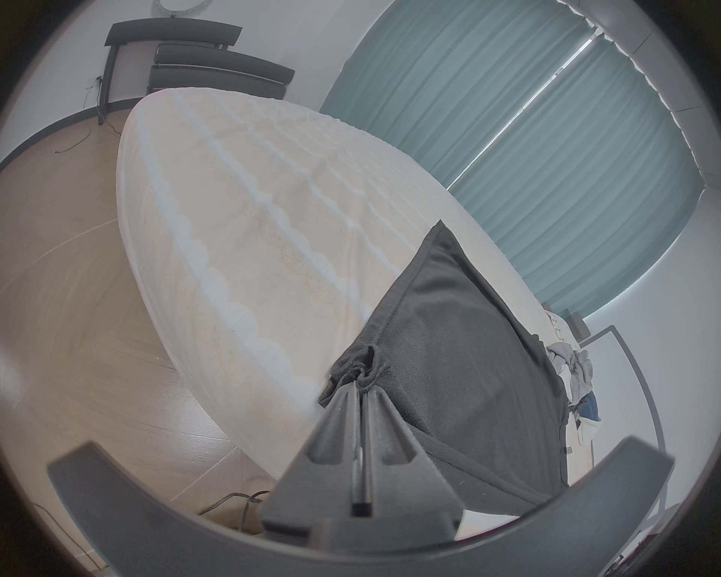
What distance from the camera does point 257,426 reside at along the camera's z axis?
92 mm

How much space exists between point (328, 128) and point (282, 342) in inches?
22.81

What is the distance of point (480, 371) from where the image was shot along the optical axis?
0.628 ft

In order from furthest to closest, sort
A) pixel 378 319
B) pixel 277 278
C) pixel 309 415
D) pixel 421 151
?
pixel 421 151 > pixel 378 319 > pixel 277 278 > pixel 309 415

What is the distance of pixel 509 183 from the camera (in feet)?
3.78

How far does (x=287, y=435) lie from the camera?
3.63 inches

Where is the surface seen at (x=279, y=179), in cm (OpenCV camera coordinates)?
(-8.6, -11.8, 18.4)

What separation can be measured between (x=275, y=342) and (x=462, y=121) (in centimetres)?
190.3

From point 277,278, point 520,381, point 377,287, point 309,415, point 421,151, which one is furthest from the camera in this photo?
point 421,151

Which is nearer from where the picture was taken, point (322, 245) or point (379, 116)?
point (322, 245)

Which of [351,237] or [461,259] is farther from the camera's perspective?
[461,259]

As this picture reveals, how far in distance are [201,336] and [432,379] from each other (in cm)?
16.8

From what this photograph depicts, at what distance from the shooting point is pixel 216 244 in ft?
0.37

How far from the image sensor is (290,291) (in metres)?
0.13

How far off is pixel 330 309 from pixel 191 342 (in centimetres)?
9.7

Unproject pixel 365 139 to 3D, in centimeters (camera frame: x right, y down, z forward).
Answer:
(2.3, -54.9, 60.9)

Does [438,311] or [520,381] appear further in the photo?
[520,381]

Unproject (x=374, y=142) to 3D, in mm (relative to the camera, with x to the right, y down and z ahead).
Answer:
(59, -581, 663)

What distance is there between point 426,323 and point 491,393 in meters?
0.12

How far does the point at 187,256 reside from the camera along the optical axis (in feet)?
0.33

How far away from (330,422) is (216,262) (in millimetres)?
115

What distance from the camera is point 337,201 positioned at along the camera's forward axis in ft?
0.73

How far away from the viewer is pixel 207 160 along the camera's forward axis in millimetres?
142
